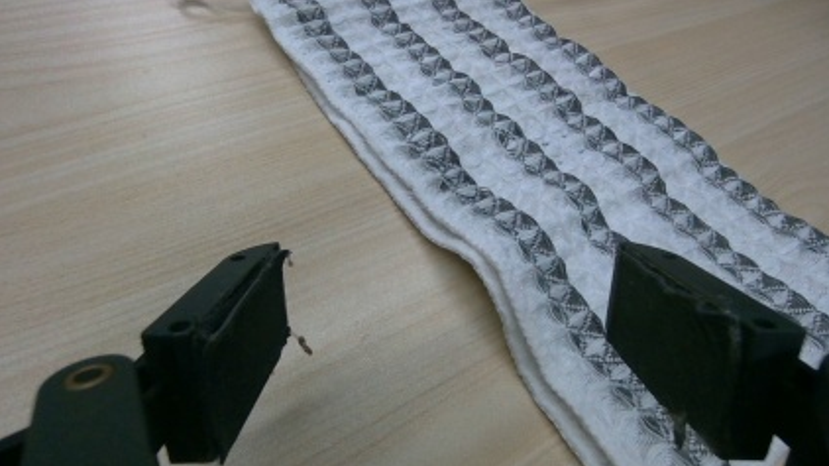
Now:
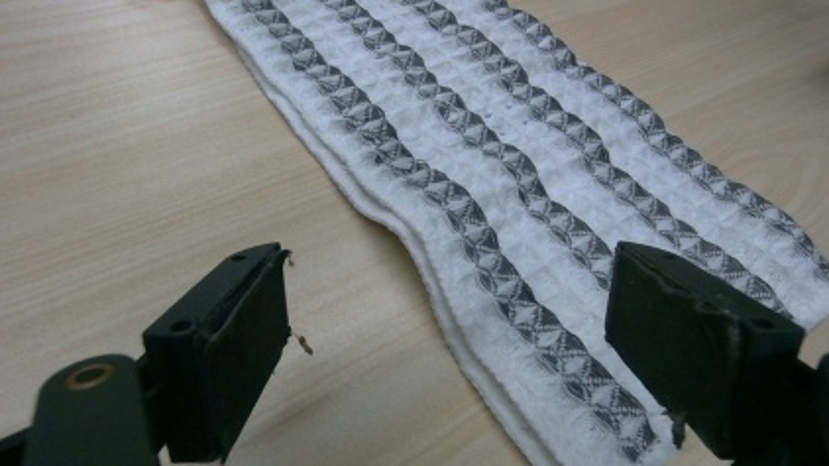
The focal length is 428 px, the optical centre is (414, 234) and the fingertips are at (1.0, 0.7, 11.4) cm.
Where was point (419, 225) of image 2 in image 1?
[493, 254]
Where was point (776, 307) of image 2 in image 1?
out of view
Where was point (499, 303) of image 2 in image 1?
[572, 335]
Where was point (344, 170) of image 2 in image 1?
[410, 195]
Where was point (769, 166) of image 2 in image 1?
[821, 199]
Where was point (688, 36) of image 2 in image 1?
[731, 68]
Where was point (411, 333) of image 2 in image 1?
[483, 362]
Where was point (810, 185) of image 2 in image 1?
out of view
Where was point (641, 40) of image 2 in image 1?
[686, 71]
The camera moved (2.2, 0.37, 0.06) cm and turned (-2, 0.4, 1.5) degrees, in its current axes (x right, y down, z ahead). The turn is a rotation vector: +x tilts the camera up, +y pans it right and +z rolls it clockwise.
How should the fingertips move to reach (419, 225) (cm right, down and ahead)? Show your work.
Match in image 1: (493, 254)
Lens distortion: small
Without the rotation = (493, 254) rotated by (2, -0.4, -1.5) degrees = (490, 237)
Disparity in x = 490 - 419 = 71 px
Pixels from centre = 490 - 414 = 76 px
Depth = (focal length × move right - pixels from centre × move ahead) / disparity = (428 × 2.2 - 76 × 0.06) / 71 = (941.6 - 4.56) / 71 = 937.04 / 71 = 13.2 cm
Right of the camera = (x - centre x) × depth / focal length = (419 - 414) × 13.2 / 428 = 0.2 cm
Down from the camera = (y - centre y) × depth / focal length = (225 - 234) × 13.2 / 428 = -0.3 cm
From the fingertips = (right, down, depth) - fingertips = (0.2, -0.3, 13.2) - (1.0, 0.7, 11.4) = (-0.8, -1.0, 1.8) cm
Is that point where the fingertips would close? no
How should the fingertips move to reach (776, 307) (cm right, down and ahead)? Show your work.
Match in image 1: out of view, so can't triangulate
Estimated depth ≈ 14.7 cm
Right of the camera ≈ 12.6 cm
Down from the camera ≈ 2.6 cm
From the fingertips = (right, down, depth) - fingertips = (12.6, 2.6, 14.7) - (1.0, 0.7, 11.4) = (11.6, 1.9, 3.3) cm
Is that point where the fingertips would close? no
